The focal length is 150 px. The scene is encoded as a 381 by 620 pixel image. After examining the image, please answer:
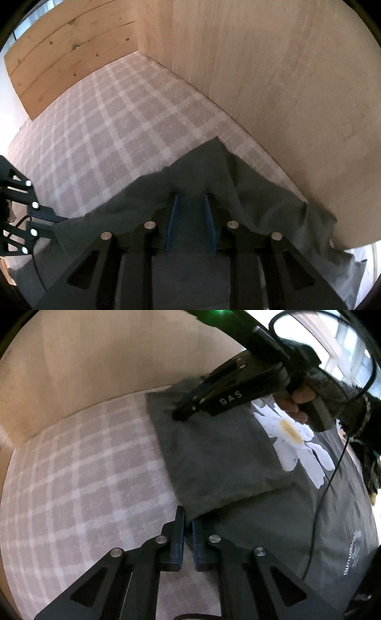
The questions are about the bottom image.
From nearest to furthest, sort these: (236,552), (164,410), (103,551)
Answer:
(236,552) < (103,551) < (164,410)

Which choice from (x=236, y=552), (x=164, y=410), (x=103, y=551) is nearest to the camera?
(x=236, y=552)

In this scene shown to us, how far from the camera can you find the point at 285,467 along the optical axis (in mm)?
168

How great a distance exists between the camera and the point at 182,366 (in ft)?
0.727

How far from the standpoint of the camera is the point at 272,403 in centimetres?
24.9

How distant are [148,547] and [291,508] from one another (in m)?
0.162

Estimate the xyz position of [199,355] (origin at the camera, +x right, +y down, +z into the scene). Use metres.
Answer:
(0.021, -0.219, 0.213)

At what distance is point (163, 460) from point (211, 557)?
0.118m

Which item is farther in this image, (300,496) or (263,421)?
(263,421)

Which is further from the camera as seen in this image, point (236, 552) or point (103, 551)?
point (103, 551)

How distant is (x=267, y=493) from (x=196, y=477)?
84 mm

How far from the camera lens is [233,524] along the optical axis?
0.131m

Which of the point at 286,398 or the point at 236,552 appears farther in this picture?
the point at 286,398

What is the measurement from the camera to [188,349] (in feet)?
0.640

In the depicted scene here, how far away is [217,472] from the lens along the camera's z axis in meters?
0.152

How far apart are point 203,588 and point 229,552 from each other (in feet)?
0.255

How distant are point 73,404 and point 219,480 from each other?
264mm

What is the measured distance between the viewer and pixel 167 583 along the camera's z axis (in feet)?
0.347

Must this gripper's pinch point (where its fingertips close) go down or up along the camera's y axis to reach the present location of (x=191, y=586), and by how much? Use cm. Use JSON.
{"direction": "down", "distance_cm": 7.3}

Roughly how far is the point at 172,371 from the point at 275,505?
0.267 m

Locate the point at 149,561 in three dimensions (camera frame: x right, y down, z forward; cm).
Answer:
(-2.0, 4.6, 6.3)

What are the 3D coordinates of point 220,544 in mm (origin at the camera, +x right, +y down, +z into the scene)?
(19, 43, 76)

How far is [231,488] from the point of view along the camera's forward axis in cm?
14.1

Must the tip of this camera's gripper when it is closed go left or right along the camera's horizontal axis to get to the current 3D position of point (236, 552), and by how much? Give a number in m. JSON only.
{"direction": "right", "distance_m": 0.027}

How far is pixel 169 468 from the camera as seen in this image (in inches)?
6.13

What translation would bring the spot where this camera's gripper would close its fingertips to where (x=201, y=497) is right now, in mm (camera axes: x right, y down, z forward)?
(13, -10, 3)

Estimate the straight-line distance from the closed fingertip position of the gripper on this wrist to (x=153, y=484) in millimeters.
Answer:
46
